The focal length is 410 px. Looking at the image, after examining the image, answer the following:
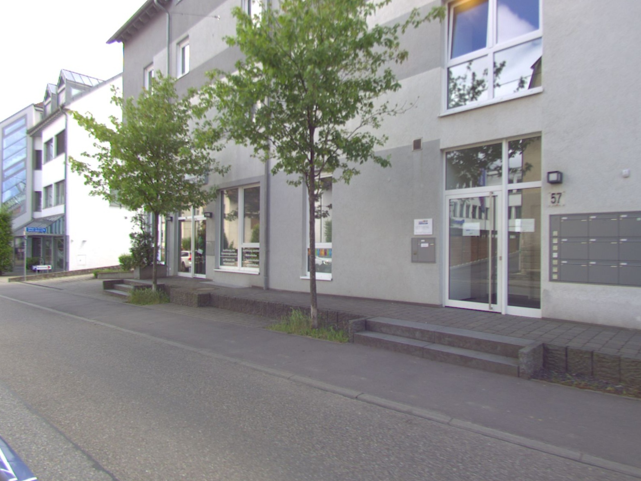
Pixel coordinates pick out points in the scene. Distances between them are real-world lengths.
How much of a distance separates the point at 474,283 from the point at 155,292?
857cm

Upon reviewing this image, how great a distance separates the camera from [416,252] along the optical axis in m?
8.10

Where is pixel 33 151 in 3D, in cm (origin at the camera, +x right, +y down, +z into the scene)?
(-2272, -686, 3217)

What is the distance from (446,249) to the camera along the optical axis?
7.81m

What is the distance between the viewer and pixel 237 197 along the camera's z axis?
13.9 m

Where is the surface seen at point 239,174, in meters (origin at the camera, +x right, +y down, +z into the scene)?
(-2.50, -1.97, 12.53)

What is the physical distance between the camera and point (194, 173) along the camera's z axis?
12.0 meters

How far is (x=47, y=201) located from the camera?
30.3 meters

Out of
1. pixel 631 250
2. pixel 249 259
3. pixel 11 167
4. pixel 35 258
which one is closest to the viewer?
pixel 631 250

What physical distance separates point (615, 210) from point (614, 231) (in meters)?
0.29

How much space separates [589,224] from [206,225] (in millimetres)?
13722

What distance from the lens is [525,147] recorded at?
9.24 meters

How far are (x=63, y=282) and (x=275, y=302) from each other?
16.2m

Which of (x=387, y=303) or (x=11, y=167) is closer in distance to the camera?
(x=387, y=303)

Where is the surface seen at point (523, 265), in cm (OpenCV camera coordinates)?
(466, 56, 940)

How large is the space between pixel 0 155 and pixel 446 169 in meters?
37.1

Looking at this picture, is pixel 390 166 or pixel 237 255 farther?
pixel 237 255

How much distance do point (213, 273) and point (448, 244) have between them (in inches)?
329

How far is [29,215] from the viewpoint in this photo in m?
32.1

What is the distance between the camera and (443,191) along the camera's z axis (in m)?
7.80

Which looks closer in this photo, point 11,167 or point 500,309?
point 500,309

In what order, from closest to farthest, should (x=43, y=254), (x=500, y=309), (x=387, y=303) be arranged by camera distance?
1. (x=500, y=309)
2. (x=387, y=303)
3. (x=43, y=254)

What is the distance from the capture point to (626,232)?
573 centimetres
